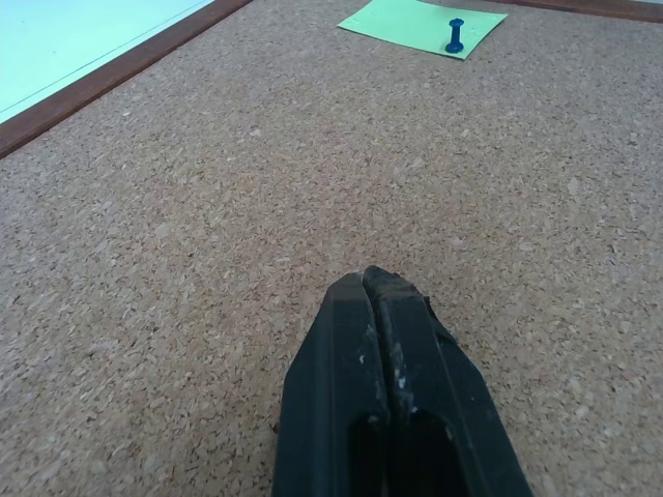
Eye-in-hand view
* **camera range to the spot at pixel [219, 35]:** 8.1 in.
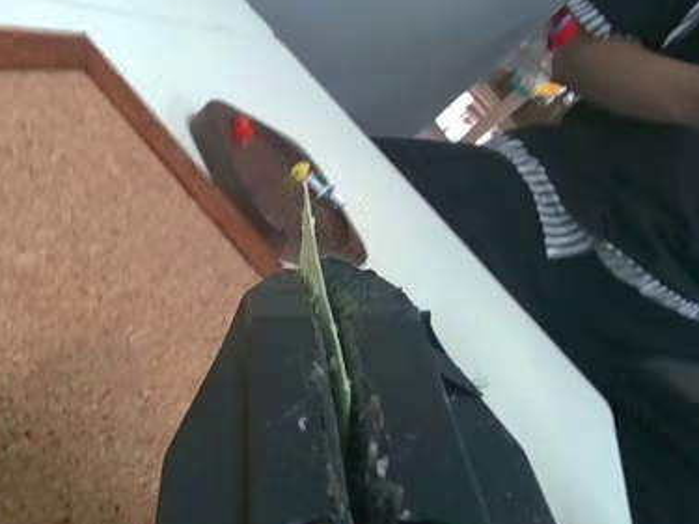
* **camera range to the spot at pixel [336, 362]:** 2.9 in.
